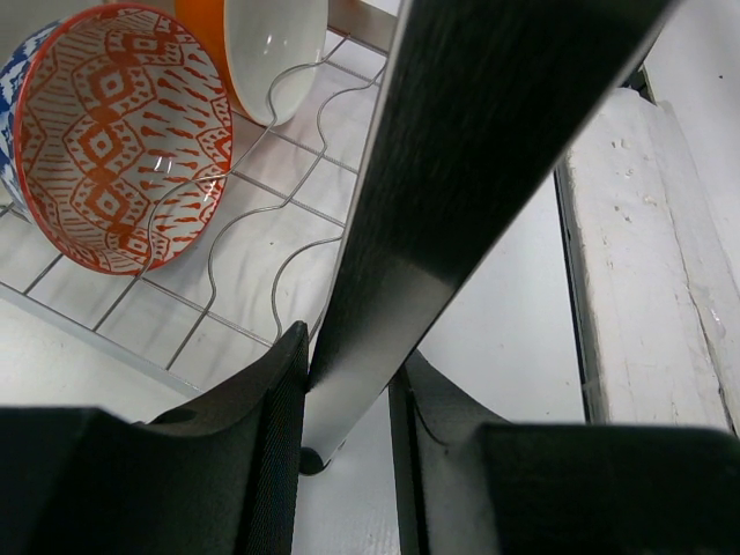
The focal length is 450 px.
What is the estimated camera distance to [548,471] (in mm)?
32

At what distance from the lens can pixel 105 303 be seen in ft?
0.847

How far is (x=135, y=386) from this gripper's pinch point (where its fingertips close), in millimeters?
156

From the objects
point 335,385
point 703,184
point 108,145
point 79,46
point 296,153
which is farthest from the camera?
point 703,184

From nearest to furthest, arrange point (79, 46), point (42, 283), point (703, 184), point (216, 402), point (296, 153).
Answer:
point (216, 402), point (79, 46), point (42, 283), point (296, 153), point (703, 184)

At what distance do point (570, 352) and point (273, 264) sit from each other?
207 millimetres

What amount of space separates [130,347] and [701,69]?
65.7 cm

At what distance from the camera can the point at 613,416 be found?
0.932ft

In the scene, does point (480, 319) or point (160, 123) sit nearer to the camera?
point (160, 123)

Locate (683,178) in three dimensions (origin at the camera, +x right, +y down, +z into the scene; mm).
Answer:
(294, -95, 417)

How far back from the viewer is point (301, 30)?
30.5 centimetres

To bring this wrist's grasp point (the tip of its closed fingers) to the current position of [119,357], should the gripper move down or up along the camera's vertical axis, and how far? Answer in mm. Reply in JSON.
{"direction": "down", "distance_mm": 25}

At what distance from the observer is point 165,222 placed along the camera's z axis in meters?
0.254

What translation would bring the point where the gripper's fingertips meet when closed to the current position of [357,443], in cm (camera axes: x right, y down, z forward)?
(0.0, 7.3, 10.1)

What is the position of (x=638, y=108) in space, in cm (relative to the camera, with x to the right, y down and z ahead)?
(27.0, -17.2, 44.6)

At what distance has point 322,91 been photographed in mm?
379

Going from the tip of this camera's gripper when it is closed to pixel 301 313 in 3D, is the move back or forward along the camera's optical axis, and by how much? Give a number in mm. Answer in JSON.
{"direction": "forward", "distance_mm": 134}

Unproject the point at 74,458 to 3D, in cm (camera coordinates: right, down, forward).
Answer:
(-2.1, 1.3, 3.3)

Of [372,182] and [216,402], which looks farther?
[216,402]

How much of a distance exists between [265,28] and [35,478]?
12.12 inches

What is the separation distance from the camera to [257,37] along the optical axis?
28.1cm

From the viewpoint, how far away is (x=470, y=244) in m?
0.062

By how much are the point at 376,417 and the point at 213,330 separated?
0.352ft

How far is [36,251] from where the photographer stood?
0.264 metres

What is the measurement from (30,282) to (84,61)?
12.9cm

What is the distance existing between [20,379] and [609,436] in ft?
0.928

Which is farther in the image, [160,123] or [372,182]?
[160,123]
